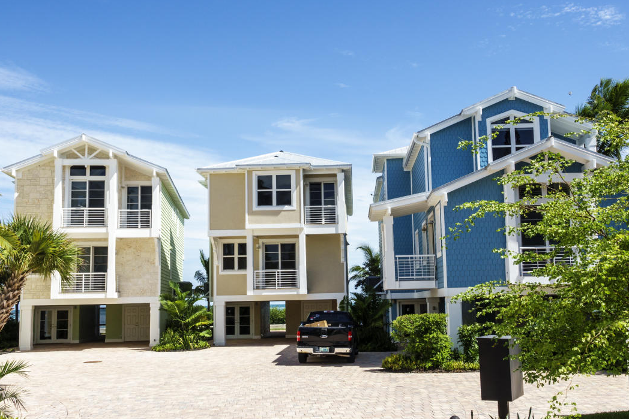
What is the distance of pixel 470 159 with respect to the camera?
77.2ft

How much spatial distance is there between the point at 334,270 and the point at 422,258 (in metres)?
6.35

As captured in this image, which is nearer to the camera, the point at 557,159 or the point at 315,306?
the point at 557,159

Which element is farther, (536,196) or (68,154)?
(68,154)

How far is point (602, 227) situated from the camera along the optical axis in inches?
245

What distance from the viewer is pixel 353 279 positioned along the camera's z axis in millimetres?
40005

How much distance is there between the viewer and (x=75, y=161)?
25881 mm

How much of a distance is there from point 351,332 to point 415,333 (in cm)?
246

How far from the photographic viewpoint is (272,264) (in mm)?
27464

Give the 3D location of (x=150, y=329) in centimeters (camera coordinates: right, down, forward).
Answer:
(-748, 547, 2662)

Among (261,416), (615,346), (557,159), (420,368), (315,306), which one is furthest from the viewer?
(315,306)

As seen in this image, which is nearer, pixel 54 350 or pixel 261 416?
pixel 261 416

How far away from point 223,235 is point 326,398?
1490cm

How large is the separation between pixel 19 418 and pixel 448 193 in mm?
13530

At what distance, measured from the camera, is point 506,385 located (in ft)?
25.3

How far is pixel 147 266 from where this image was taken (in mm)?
26439

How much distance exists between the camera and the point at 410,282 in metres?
20.3

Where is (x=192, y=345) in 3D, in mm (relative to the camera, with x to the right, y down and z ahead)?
(-5180, 5782, 24759)

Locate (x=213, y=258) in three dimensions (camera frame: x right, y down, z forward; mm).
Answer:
(-4694, 2273, 27299)

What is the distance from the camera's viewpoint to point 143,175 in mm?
27499

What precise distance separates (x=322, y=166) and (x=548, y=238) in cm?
2039

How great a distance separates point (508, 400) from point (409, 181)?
21.9 meters

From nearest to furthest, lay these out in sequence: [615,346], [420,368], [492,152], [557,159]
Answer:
[615,346] < [557,159] < [420,368] < [492,152]
